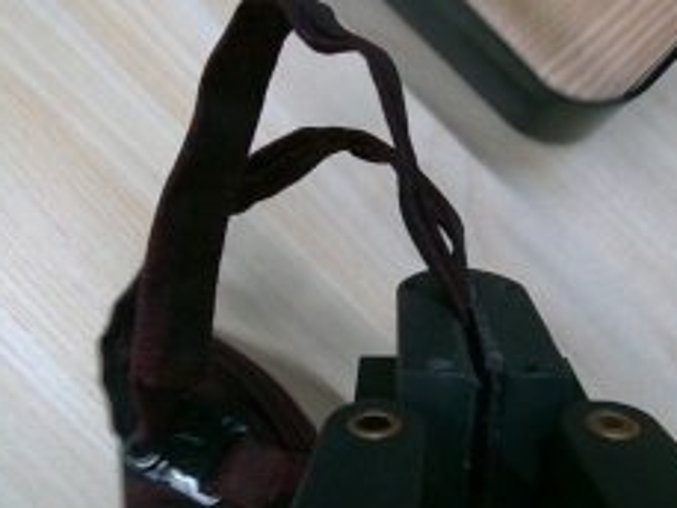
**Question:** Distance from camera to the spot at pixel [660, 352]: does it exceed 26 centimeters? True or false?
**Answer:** false

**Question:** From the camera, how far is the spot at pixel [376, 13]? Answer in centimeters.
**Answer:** 18.3 centimeters

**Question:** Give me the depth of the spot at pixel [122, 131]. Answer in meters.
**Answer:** 0.179 meters

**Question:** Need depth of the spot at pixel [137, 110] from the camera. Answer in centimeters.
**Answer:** 18.0 centimeters

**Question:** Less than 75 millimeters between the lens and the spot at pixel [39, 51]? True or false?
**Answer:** false

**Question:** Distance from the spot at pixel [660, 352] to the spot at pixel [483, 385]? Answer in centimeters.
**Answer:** 10.9 centimeters

